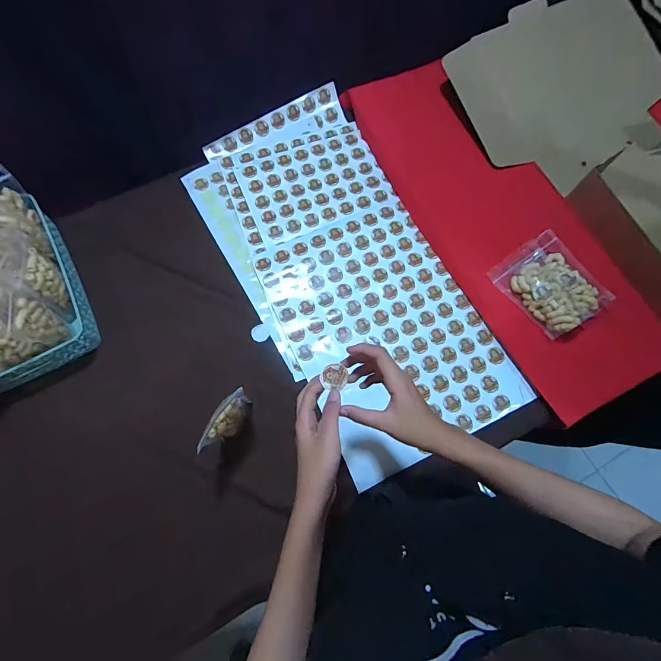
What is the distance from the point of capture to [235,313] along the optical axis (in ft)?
2.17

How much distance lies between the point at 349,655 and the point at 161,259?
0.66 meters

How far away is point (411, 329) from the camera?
67.2 centimetres

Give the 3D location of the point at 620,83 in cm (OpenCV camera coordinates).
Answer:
(56.8, -48.3, 70.7)

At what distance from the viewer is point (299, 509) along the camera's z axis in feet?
1.18

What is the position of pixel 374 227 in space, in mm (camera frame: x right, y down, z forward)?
(87, -206, 724)

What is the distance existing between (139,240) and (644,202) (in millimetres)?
1104

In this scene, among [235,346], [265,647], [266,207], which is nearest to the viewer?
[265,647]

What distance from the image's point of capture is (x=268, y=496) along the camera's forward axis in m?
0.58

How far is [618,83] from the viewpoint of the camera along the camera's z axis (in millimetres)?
709

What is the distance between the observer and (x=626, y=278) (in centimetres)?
68.5

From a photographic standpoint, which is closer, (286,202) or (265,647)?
(265,647)

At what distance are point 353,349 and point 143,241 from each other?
0.53 metres

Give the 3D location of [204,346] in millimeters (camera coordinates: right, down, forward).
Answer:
(-221, 28, 633)

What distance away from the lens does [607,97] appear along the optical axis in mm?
716

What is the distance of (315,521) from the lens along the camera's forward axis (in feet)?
1.18

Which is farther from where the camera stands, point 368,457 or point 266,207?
point 266,207

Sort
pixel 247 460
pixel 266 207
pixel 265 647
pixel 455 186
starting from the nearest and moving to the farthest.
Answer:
pixel 265 647, pixel 247 460, pixel 266 207, pixel 455 186

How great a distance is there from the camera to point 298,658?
31.0 centimetres

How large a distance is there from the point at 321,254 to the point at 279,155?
25.7 centimetres

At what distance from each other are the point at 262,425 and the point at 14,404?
1.355ft

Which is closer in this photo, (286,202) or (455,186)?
(286,202)

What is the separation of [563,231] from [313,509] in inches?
29.74
